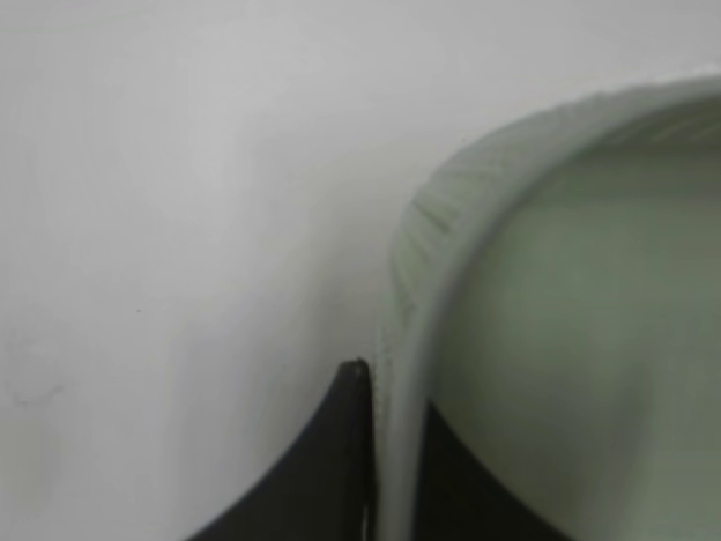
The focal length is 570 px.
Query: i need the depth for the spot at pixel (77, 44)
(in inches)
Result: 7.3 in.
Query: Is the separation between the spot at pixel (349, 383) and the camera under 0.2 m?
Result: Yes.
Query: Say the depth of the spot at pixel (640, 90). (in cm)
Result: 20.6 cm.
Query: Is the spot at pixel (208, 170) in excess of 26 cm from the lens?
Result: No.
